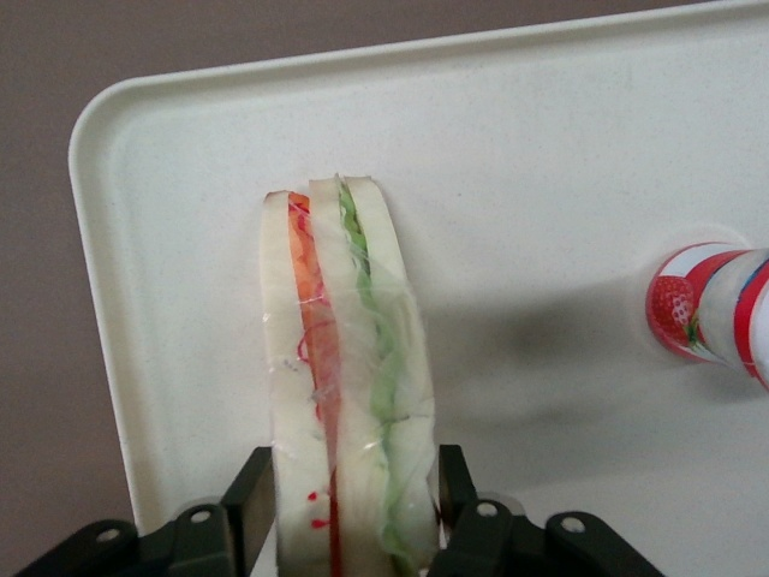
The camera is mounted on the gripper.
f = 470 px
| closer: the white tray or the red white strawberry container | The red white strawberry container. |
